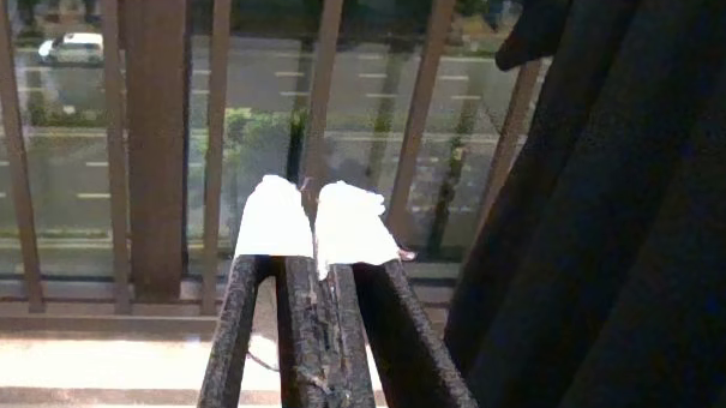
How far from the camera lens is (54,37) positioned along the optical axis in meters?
0.90

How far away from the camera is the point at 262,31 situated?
927 mm

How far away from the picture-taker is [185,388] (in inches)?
43.52

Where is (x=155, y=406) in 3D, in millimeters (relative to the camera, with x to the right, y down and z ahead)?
(-310, 301, 1117)

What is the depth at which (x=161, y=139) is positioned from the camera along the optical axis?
0.99m

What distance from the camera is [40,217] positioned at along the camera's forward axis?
3.429 ft

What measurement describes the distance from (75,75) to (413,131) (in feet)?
1.44

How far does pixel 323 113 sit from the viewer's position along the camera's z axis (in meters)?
1.00

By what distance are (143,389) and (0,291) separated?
0.27 meters

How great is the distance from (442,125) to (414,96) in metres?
0.06

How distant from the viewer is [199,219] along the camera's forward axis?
1099 mm

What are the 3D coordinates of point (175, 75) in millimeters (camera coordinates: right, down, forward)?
(-232, -158, 941)

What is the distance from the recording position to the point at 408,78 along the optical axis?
1000mm

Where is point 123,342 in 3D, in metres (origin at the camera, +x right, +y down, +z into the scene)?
(-0.365, 0.211, 1.137)

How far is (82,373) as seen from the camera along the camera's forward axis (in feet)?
3.56

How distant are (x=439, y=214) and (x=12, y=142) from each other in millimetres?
599
